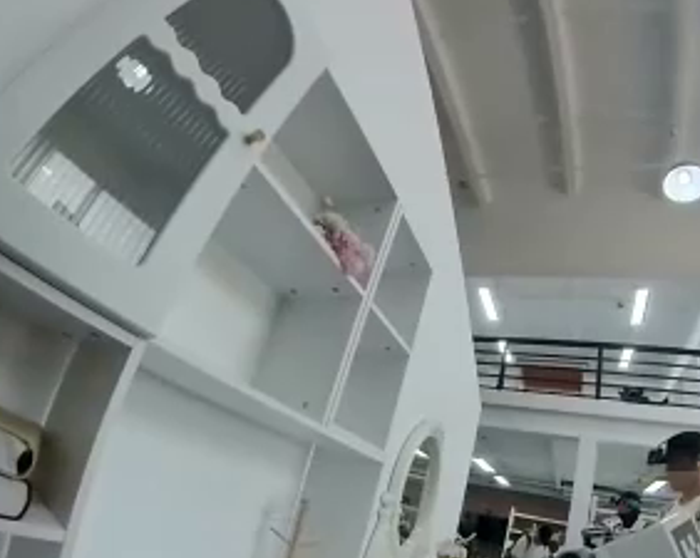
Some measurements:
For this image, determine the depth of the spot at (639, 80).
Somewhere near 357.3 cm.
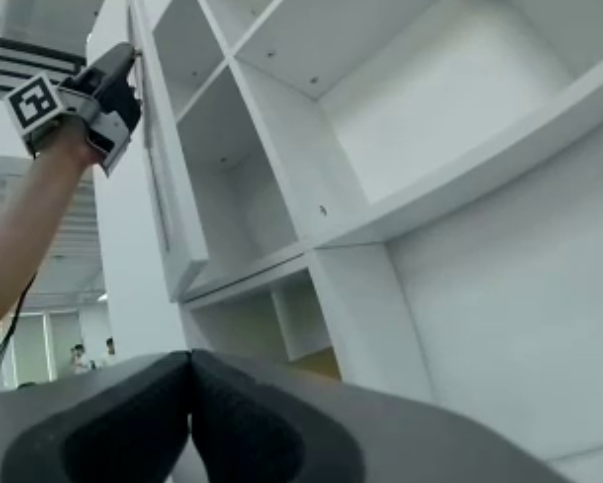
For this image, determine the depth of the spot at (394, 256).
Somewhere near 52.4 cm.
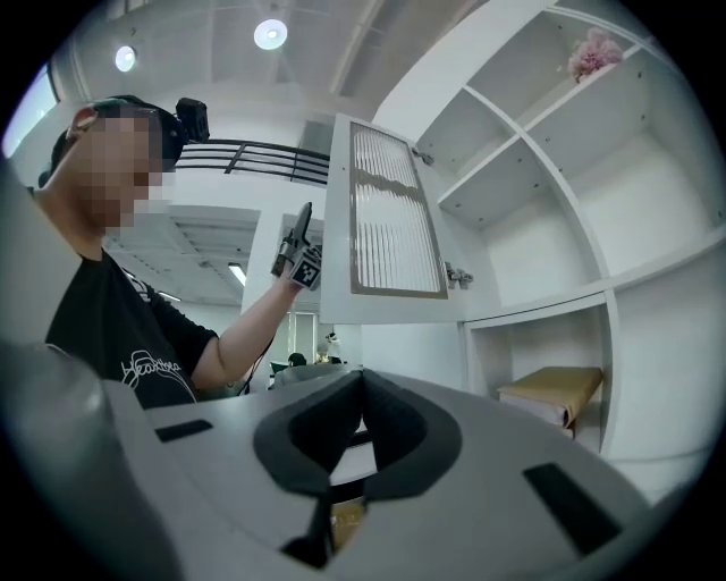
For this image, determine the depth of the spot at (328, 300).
Somewhere near 24.0 cm.
